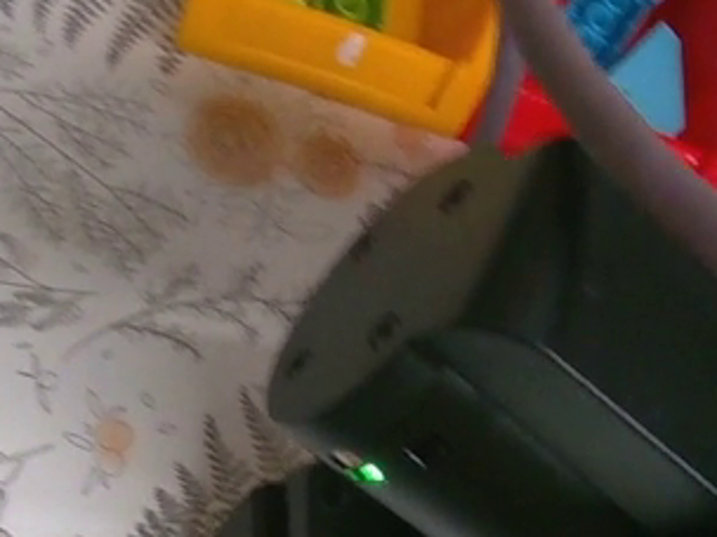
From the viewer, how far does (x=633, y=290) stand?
0.421ft

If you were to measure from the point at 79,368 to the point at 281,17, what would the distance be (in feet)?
0.489

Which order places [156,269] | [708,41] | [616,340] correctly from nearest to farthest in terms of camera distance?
1. [616,340]
2. [156,269]
3. [708,41]

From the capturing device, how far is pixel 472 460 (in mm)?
140

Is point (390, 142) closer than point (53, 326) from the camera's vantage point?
No

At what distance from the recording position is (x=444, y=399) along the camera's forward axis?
5.31 inches

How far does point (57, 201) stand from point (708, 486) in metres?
0.265

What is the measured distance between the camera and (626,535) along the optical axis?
0.145m

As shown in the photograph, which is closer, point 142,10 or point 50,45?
point 50,45

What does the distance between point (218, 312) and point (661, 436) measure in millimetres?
241

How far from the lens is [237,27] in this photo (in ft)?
1.140

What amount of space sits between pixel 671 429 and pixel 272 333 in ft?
0.787

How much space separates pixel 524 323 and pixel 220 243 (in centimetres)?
24.9

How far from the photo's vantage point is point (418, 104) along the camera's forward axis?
1.239 ft

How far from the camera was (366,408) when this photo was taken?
0.137m

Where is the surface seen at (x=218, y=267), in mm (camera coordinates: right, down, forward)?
(-54, 0, 353)

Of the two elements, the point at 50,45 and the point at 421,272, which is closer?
the point at 421,272

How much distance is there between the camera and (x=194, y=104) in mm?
373

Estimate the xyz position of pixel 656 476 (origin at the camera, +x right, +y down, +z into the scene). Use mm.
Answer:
(40, 29, 131)

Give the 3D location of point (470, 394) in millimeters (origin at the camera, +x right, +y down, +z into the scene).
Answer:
(16, 18, 134)

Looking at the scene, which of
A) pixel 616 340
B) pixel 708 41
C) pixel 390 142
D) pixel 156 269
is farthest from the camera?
pixel 708 41

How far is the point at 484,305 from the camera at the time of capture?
12.4cm

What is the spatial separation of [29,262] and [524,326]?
24.5 cm
